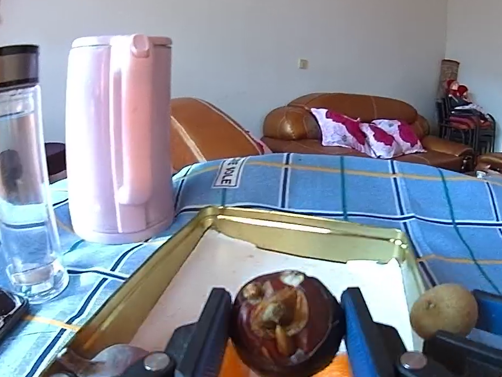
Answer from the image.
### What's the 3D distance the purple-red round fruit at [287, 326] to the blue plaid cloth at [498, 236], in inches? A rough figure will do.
17 inches

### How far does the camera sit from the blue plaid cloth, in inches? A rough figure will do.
16 inches

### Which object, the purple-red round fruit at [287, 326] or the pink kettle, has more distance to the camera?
The pink kettle

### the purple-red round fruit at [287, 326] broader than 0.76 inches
Yes

